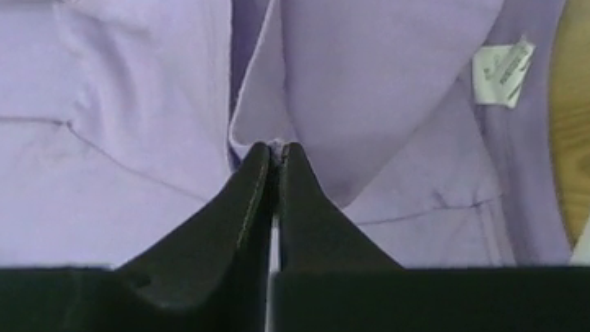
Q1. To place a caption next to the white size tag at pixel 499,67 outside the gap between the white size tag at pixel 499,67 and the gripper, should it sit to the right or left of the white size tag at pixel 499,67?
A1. Right.

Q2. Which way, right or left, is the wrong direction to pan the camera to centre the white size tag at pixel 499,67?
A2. Left.

